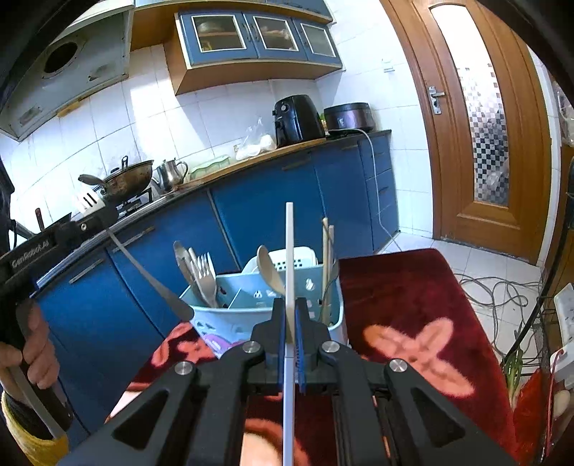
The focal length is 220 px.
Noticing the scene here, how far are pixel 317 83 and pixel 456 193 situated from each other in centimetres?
131.6

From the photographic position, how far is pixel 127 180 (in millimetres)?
588

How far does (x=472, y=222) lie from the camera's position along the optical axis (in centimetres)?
104.7

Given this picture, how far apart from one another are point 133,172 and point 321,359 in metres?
0.824

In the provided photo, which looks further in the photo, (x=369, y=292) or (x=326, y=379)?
(x=369, y=292)

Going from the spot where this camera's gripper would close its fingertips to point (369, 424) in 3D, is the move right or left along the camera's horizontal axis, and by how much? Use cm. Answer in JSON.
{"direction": "right", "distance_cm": 2.1}

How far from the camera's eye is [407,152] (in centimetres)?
120.5

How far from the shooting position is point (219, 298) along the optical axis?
0.933 ft

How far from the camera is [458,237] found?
3.856 feet

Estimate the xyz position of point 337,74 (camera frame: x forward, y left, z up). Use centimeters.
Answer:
(121.5, -37.1, 129.4)

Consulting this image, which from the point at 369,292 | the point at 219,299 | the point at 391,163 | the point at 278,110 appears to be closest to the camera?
the point at 219,299

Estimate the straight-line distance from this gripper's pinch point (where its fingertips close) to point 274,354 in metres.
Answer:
0.055

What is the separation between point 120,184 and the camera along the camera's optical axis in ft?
1.873

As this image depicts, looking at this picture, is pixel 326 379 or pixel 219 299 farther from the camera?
pixel 219 299

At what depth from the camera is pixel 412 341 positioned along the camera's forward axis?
248 millimetres

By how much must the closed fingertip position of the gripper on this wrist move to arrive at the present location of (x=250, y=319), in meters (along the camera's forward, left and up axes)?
(0.076, 0.037, -0.032)

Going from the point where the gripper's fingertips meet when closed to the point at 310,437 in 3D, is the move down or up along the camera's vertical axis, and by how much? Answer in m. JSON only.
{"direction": "down", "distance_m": 0.168}

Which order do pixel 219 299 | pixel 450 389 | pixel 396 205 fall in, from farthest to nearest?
pixel 396 205 → pixel 219 299 → pixel 450 389

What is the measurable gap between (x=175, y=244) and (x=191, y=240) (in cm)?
41.5

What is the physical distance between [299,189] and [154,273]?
63.2 centimetres

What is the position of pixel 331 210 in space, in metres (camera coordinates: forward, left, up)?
(1.030, -0.211, 0.184)

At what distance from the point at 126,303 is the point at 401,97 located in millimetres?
1742

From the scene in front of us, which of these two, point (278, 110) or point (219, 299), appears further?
point (278, 110)

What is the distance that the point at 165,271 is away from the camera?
62.2 centimetres

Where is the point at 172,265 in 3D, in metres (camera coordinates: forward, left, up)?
(0.634, 0.366, -0.053)

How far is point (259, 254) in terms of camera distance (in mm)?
220

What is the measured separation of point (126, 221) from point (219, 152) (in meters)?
0.767
